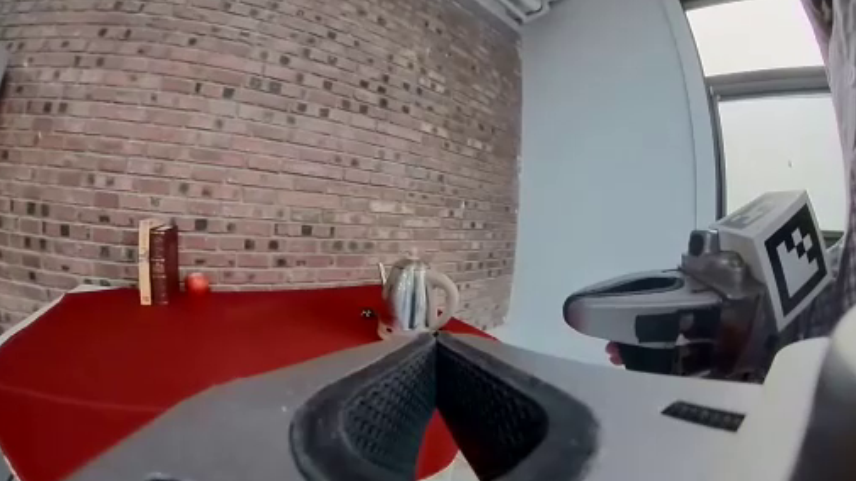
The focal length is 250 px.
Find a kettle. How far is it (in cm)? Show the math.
Pixel: (409, 310)
Edges: (383, 297), (458, 297)
Span in the image = 458 - 383 = 75 px
True span ≈ 18.8 cm
Distance = focal length * true span / span in the image = 250 * 18.8 / 75 = 62.7 cm
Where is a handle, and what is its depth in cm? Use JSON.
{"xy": [434, 280], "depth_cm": 61.4}
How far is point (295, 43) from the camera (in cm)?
83.2
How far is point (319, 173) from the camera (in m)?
0.93
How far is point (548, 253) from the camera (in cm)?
150.2
